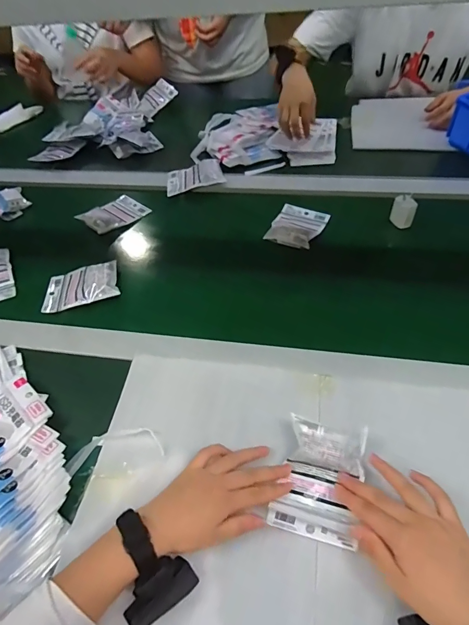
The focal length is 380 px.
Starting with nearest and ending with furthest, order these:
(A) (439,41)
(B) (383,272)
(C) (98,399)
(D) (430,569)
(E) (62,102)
(D) (430,569) → (C) (98,399) → (B) (383,272) → (A) (439,41) → (E) (62,102)

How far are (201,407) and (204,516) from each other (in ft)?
0.478

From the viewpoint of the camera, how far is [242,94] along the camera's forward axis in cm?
145.6

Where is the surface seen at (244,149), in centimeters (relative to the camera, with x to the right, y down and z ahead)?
(2.2, -37.9, 89.0)

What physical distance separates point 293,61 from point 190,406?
760 mm

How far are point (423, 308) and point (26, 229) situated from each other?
874mm

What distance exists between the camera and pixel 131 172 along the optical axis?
3.398ft

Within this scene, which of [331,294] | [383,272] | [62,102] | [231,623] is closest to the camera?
[231,623]

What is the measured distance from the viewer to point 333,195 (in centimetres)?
81.7

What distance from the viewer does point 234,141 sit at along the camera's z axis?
2.954 ft

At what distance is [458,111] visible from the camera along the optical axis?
0.809m

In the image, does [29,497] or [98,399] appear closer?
[29,497]

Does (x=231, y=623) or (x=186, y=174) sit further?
(x=186, y=174)

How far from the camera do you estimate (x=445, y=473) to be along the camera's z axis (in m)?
0.446

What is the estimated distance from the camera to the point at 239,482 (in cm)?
43.3

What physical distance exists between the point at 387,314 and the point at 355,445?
9.28 inches

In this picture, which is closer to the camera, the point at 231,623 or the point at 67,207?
the point at 231,623

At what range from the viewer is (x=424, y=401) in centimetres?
50.1

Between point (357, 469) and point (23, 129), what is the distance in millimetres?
1205

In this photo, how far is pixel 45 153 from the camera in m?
0.968

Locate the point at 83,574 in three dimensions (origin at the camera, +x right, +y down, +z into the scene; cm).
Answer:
(-14.6, 25.4, 37.1)

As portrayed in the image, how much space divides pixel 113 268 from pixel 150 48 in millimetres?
1001

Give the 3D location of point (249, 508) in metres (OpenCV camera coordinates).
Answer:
(0.017, 0.213, 0.417)
